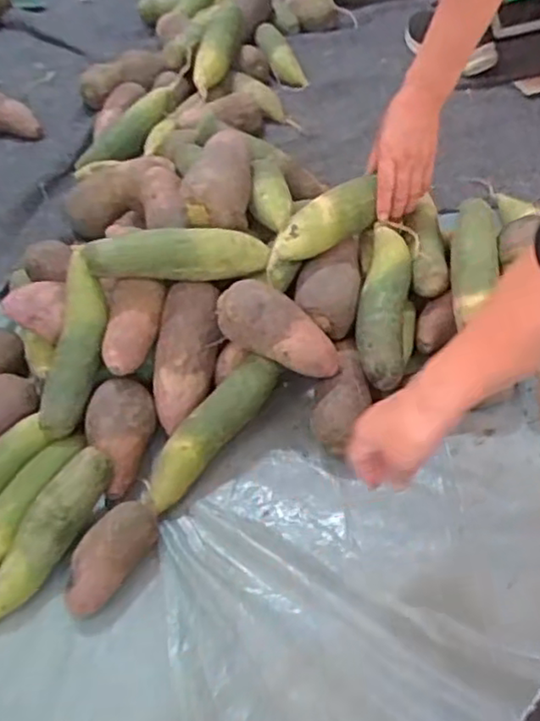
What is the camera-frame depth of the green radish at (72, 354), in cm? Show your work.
Edges: (82, 249), (44, 433)
Actual size across the line of sight: about 21.6 cm
Size in pixels = sqrt((82 - 44)^2 + (433 - 249)^2) = 188 px
Focal length: about 650 px
Depth = focal length * actual size / size in pixels = 650 * 21.6 / 188 = 74.7 cm
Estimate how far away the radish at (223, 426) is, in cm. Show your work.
Edges: (270, 360), (148, 498)
Actual size across the line of sight: about 21.0 cm
Size in pixels = sqrt((270 - 148)^2 + (498 - 360)^2) = 184 px
Depth = focal length * actual size / size in pixels = 650 * 21.0 / 184 = 74.2 cm
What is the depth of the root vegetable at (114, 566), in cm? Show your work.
Edges: (149, 505), (66, 606)
Actual size across the line of sight: about 13.6 cm
Size in pixels = sqrt((149 - 66)^2 + (606 - 505)^2) = 131 px
Depth = focal length * actual size / size in pixels = 650 * 13.6 / 131 = 67.5 cm
